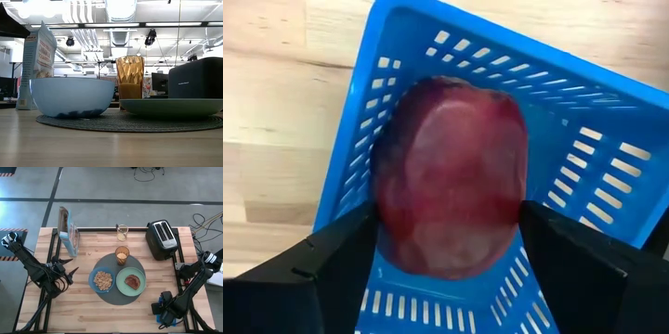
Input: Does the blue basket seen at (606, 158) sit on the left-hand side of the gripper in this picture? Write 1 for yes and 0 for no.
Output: 0
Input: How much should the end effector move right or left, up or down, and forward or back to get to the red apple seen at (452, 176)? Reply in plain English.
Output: It's 3 mm left, 20 mm up and 7 mm back.
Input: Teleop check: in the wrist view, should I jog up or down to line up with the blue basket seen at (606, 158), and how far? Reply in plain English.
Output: Around 7 mm up, I think.
